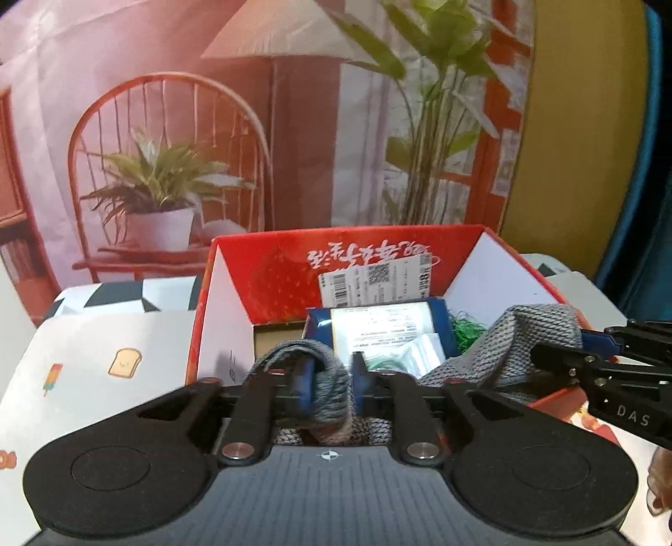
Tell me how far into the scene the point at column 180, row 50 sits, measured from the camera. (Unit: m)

0.325 m.

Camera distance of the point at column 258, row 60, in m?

0.360 m.

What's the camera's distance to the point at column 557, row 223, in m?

0.557 m.

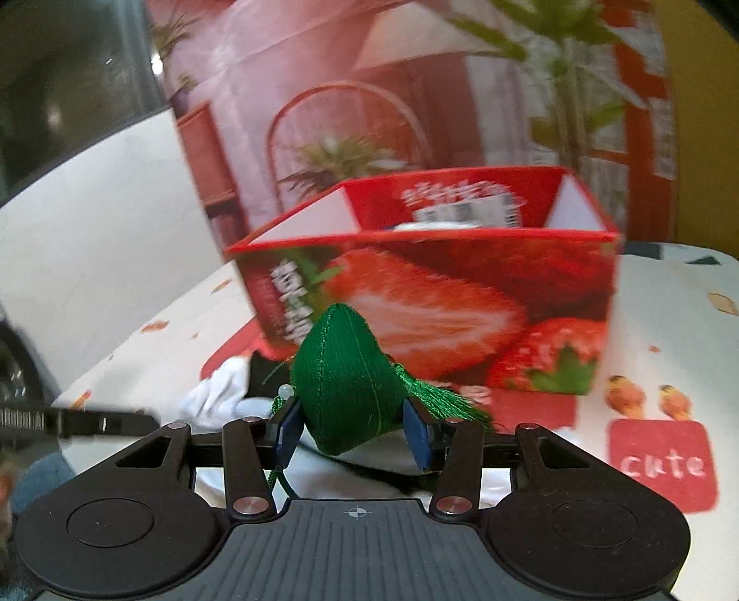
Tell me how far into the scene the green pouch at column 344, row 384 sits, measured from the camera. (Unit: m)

0.122 m.

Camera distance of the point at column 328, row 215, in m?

0.417 m.

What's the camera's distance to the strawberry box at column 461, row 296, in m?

0.218 m.

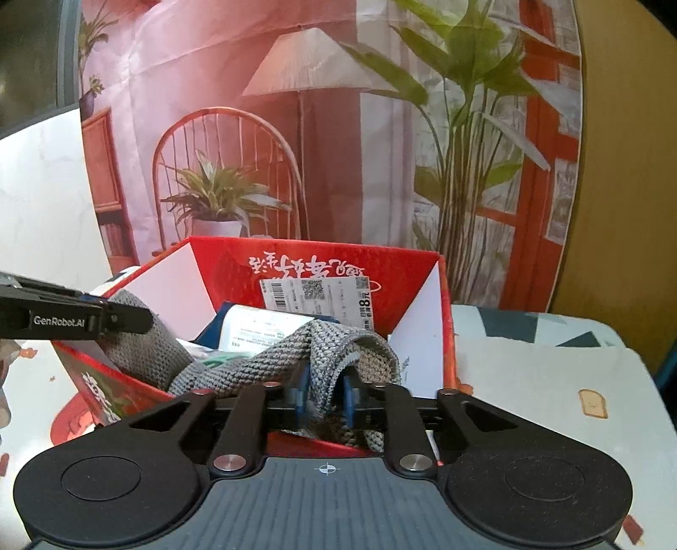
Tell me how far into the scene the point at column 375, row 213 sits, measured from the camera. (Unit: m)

0.545 m.

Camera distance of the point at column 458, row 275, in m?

0.544 m.

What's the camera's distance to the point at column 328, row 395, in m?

0.118 m.

